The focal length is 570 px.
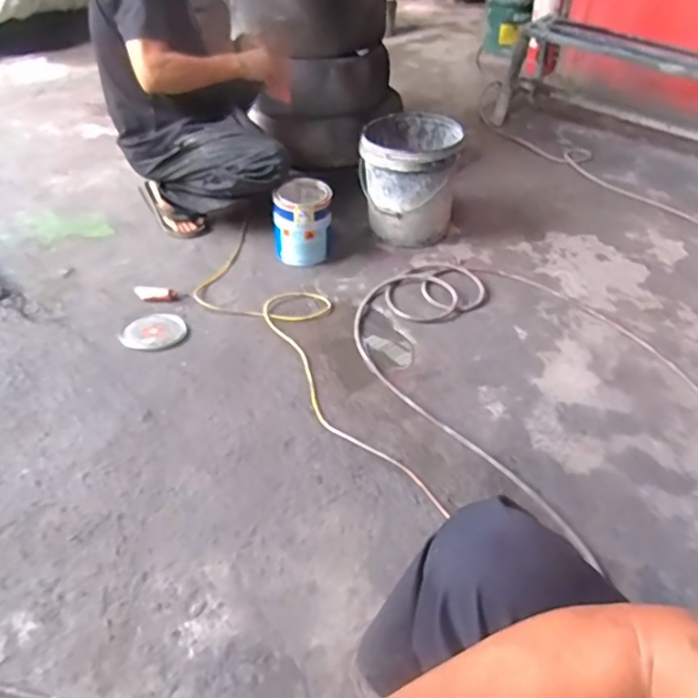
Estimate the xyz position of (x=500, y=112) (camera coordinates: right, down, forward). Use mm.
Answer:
(608, -948, 2282)

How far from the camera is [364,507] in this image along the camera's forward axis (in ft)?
3.507

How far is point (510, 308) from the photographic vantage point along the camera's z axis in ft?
4.969

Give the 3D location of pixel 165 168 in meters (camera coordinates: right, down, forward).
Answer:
(-0.510, -0.500, 1.598)

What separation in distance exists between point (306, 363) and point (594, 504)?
69.4cm

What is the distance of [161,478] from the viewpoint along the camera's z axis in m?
1.064

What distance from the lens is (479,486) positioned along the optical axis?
1091 millimetres

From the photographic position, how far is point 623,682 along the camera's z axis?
312 millimetres

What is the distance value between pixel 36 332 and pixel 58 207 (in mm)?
619

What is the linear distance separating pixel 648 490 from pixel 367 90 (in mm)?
1564

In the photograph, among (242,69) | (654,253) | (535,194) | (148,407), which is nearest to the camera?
(148,407)

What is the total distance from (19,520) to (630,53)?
89.70 inches

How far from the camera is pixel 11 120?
2.386 metres

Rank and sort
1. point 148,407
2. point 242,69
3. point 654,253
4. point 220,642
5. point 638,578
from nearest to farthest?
1. point 220,642
2. point 638,578
3. point 148,407
4. point 242,69
5. point 654,253

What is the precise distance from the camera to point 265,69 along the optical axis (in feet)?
5.149

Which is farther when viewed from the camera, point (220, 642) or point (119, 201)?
point (119, 201)

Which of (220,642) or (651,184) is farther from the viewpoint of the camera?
(651,184)

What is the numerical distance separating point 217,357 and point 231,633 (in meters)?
0.649

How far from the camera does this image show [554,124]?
7.629ft

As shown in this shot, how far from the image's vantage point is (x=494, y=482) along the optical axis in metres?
1.094

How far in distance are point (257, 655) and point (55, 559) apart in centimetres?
36.8

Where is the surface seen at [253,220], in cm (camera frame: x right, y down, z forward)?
(-29.5, -39.8, 178.2)

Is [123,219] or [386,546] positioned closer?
[386,546]
